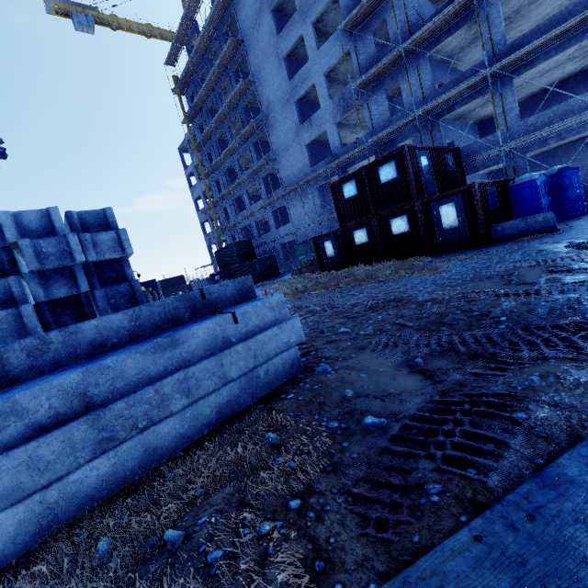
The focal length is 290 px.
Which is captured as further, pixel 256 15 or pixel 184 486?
pixel 256 15

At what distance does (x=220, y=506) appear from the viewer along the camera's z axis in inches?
77.4

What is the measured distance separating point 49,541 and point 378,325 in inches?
189

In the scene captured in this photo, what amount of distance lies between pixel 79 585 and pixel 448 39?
25.6 m

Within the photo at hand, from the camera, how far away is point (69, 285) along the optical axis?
386 centimetres

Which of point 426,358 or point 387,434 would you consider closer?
point 387,434

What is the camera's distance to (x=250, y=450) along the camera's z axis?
255cm

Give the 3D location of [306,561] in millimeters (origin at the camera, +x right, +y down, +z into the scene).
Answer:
(64, 1389, 1524)

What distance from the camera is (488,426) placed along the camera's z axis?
2221mm

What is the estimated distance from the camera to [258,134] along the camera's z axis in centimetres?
3278

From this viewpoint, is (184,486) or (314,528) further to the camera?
(184,486)

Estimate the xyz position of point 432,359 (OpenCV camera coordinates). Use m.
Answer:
(1.73, 0.82, 3.68)

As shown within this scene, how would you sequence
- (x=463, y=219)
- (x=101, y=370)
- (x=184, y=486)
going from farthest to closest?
(x=463, y=219), (x=101, y=370), (x=184, y=486)

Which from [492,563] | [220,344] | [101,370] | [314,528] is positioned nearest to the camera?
[492,563]

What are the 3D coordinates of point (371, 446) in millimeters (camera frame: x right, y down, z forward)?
(629, 1231, 2381)

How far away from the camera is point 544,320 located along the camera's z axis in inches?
156

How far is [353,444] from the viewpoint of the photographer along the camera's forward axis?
2.50 metres

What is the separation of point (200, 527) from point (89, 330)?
2.35m

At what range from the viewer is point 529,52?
48.2 ft

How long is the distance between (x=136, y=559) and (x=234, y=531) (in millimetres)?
729

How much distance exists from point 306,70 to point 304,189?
389 inches

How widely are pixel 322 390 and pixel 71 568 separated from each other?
2.39 metres

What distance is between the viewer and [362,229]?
16.3m
